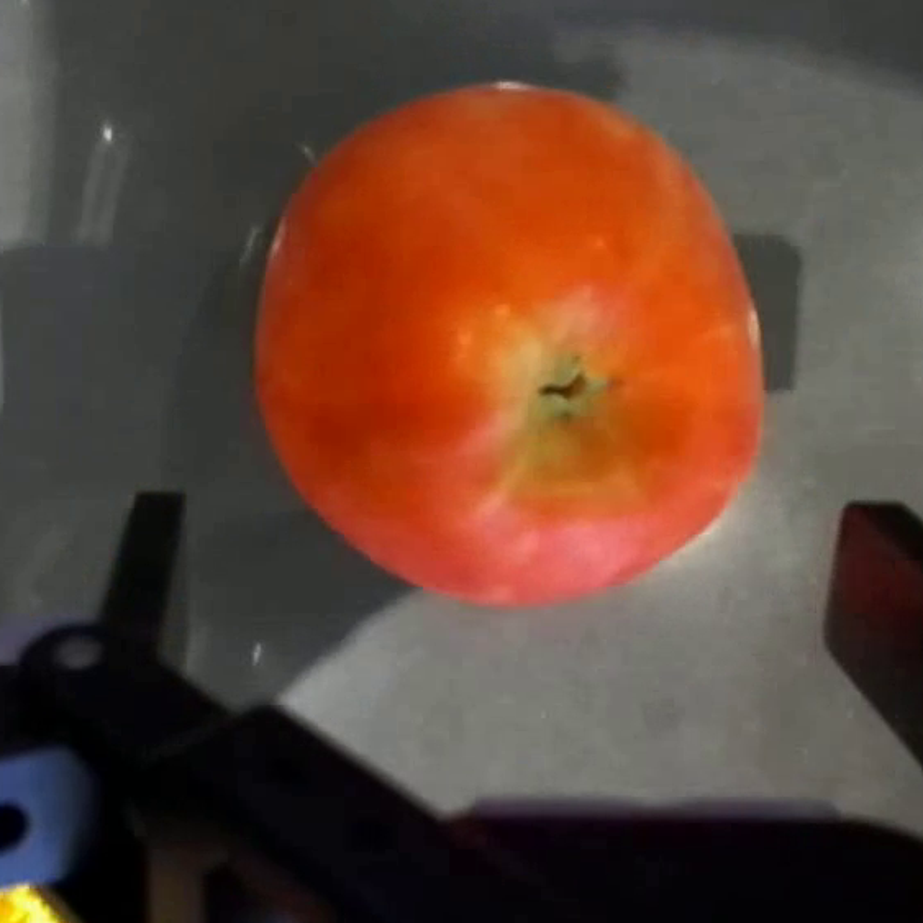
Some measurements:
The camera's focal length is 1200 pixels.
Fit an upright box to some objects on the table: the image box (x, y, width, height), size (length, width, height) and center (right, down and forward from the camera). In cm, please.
- red tomato: [256, 85, 506, 520]; [7.6, 7.1, 8.5]; [-0.1, -2.2, 20.8] cm

